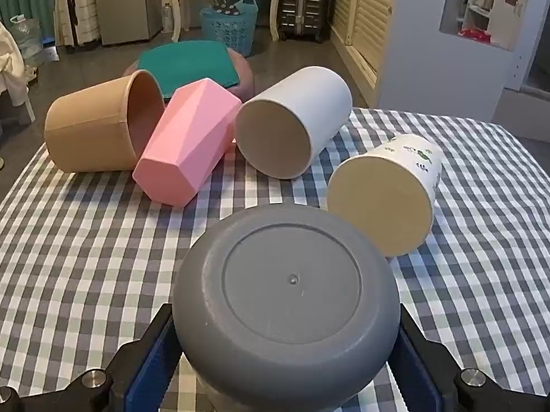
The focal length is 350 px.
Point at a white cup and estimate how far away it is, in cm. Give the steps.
Location: (383, 189)
Opposite edges: (356, 156), (433, 218)
Span in pixels = √((433 - 356)² + (218 - 156)²) = 99 px
Physical span ≈ 5.9 cm
Depth = focal length · physical span / span in pixels = 350 · 5.9 / 99 = 20.9 cm
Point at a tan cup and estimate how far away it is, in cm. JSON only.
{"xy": [102, 126], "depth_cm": 22.7}
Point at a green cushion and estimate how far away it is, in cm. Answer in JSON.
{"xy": [180, 62], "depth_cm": 58.9}
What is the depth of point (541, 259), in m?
0.23
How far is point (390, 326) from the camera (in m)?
0.09
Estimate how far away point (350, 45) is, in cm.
181.6
